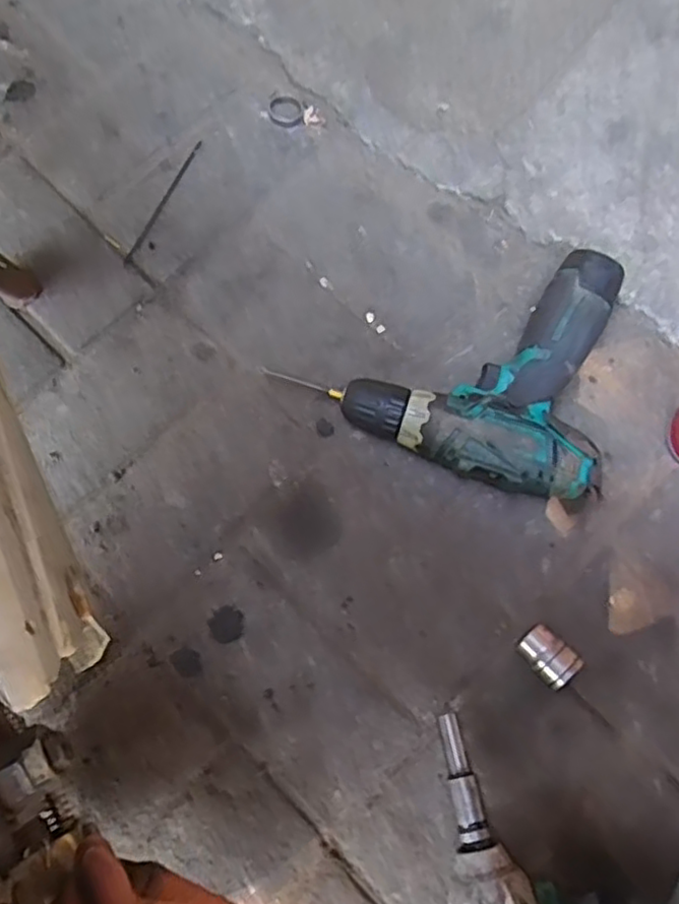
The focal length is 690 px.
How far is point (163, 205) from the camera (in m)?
0.60
